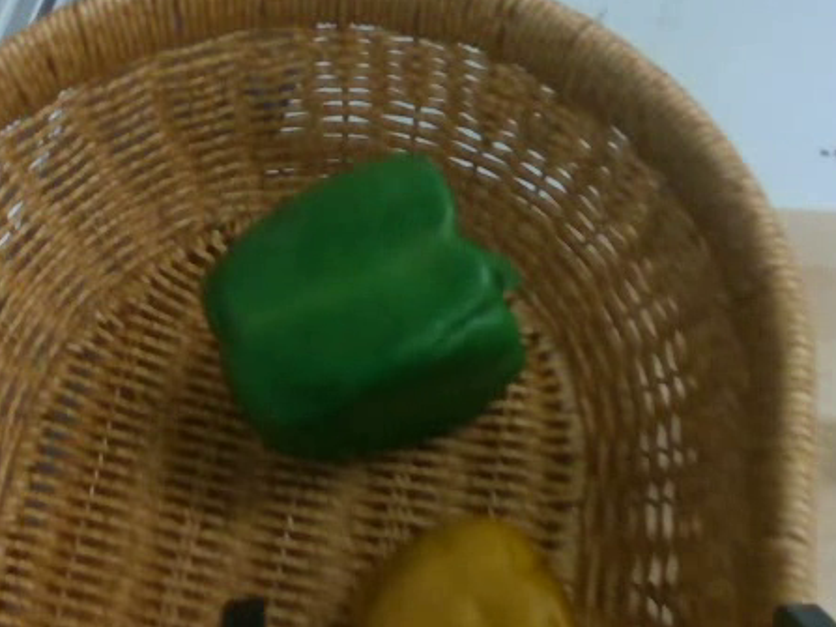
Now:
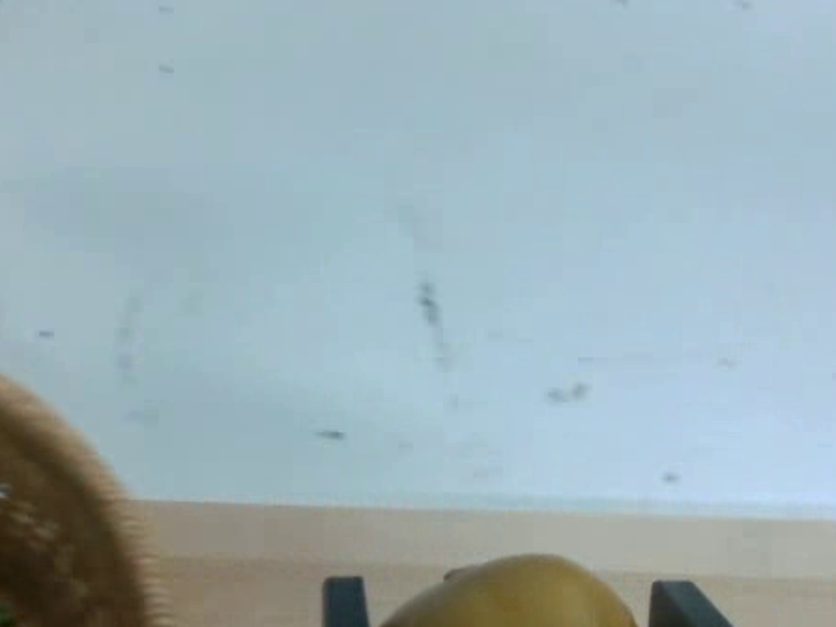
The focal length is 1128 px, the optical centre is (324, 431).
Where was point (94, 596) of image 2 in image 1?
[634, 250]
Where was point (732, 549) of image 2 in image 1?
out of view
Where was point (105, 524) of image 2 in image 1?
[692, 149]
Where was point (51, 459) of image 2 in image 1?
[619, 90]
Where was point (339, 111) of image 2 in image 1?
out of view
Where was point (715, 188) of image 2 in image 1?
out of view
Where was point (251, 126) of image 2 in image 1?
out of view
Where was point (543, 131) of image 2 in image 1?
out of view
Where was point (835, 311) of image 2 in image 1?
out of view
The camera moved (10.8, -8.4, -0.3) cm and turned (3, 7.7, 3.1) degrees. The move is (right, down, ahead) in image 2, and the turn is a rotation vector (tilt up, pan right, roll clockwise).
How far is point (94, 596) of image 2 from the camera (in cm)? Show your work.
Match in image 1: (634, 250)
Lens distortion: small
Corrected for the turn = (634, 250) rotated by (-3, -7.7, -3.1) degrees = (466, 302)
Parallax in x = 466 - 94 = 372 px
Pixels from centre = 466 - 324 = 142 px
Depth = (focal length · move right - pixels from centre · move ahead) / parallax = (1128 · 10.8 - 142 · (-0.3)) / 372 = (12182.4 - (-42.6)) / 372 = 12225 / 372 = 32.9 cm
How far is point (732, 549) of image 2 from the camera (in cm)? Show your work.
Match in image 1: out of view, so can't triangulate
Depth ≈ 36.2 cm
